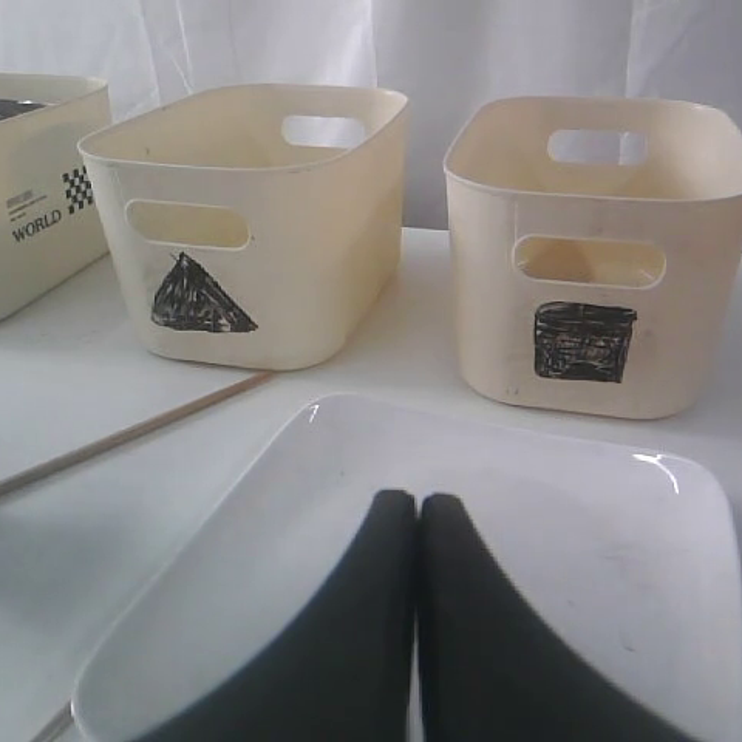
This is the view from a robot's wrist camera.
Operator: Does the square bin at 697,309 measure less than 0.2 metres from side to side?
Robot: yes
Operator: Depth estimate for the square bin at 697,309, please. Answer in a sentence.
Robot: The depth is 0.399 metres.
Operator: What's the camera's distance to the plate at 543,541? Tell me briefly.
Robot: Looks like 0.364 metres.
